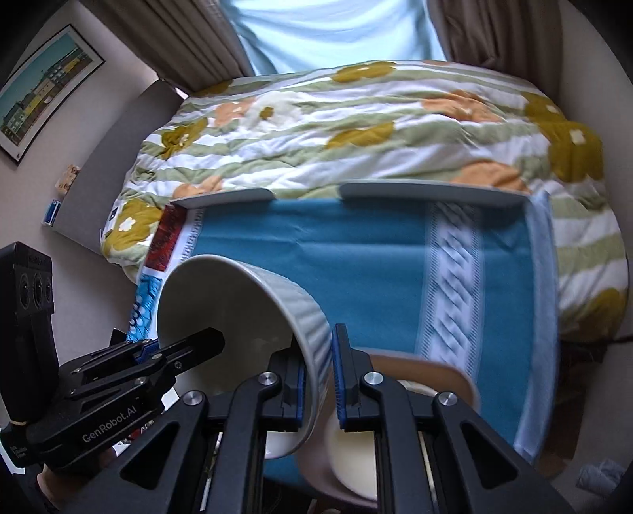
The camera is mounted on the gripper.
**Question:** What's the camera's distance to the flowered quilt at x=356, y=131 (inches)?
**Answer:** 24.6 inches

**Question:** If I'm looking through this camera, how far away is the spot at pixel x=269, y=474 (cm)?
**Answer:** 22.1 centimetres

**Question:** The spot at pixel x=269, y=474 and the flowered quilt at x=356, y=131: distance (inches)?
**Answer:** 31.4 inches

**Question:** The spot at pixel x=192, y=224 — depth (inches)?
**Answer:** 17.1 inches

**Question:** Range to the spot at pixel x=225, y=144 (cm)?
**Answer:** 83.5 centimetres

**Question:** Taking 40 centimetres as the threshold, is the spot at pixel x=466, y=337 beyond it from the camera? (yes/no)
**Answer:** no

